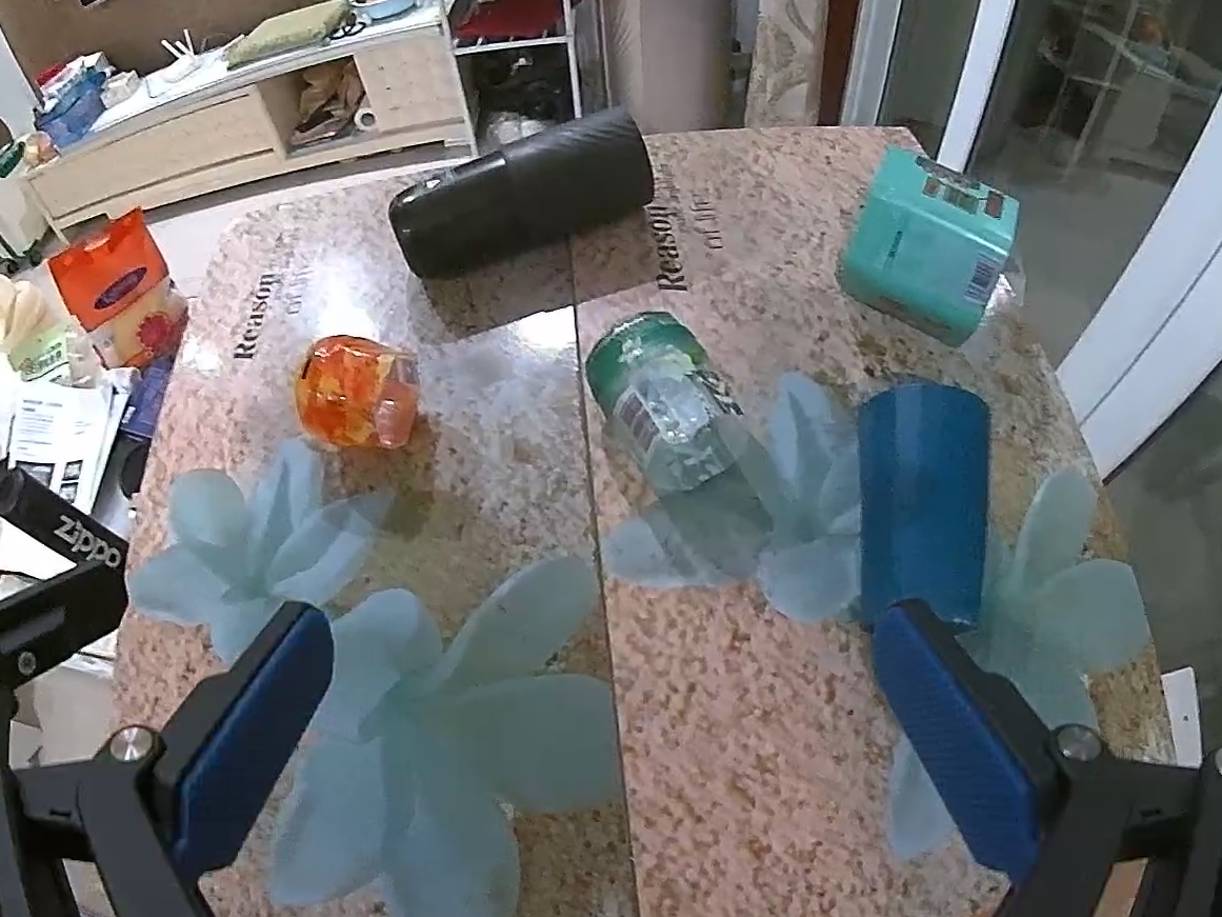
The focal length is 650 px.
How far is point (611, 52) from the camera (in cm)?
147.2
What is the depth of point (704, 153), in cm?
49.0
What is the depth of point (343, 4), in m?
1.40
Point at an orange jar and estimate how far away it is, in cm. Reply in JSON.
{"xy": [359, 395], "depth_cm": 31.9}
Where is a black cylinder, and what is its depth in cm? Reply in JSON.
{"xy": [522, 208], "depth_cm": 39.4}
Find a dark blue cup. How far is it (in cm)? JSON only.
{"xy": [924, 503], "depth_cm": 26.8}
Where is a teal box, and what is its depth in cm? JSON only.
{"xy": [927, 258], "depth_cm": 32.4}
